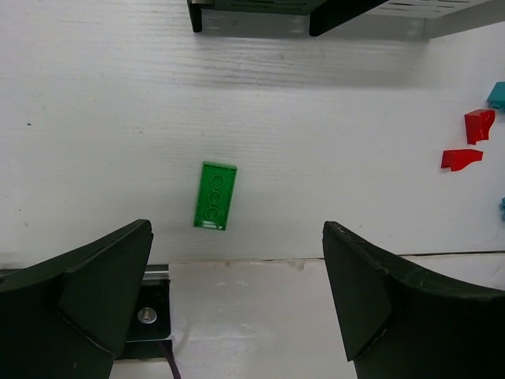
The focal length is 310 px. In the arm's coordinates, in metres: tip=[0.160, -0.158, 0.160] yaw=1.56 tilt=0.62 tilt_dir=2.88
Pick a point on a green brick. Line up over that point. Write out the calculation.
Green brick: pixel (218, 177)
Going straight down, the gripper lands at: (215, 167)
Error right in the picture: about 0.002 m
Error up in the picture: about -0.010 m
Picture right, in the arm's axes = (cos(yaw), sin(yaw)) = (cos(1.56), sin(1.56)) = (0.011, 1.000)
Picture up, in the arm's axes = (-sin(yaw), cos(yaw)) = (-1.000, 0.011)
Move = error right * picture right + error up * picture up = 0.002 * (0.011, 1.000) + (-0.010) * (-1.000, 0.011) = (0.010, 0.002) m
Goal = tip + move = (0.160, -0.158) + (0.010, 0.002) = (0.170, -0.156) m
Distance to move = sqrt(0.010^2 + 0.002^2) = 0.010 m
Lined up before moving (within 0.02 m)? 0.010 < 0.02, so yes
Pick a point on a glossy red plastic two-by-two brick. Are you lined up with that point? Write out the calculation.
Glossy red plastic two-by-two brick: pixel (454, 159)
Going straight down, the gripper lands at: (215, 167)
Error right in the picture: about 0.239 m
Error up in the picture: about 0.002 m
Picture right, in the arm's axes = (cos(yaw), sin(yaw)) = (cos(1.56), sin(1.56)) = (0.011, 1.000)
Picture up, in the arm's axes = (-sin(yaw), cos(yaw)) = (-1.000, 0.011)
Move = error right * picture right + error up * picture up = 0.239 * (0.011, 1.000) + 0.002 * (-1.000, 0.011) = (0.001, 0.239) m
Goal = tip + move = (0.160, -0.158) + (0.001, 0.239) = (0.161, 0.081) m
Distance to move = sqrt(0.001^2 + 0.239^2) = 0.239 m
Lined up (within 0.02 m)? 0.239 >= 0.02, so no
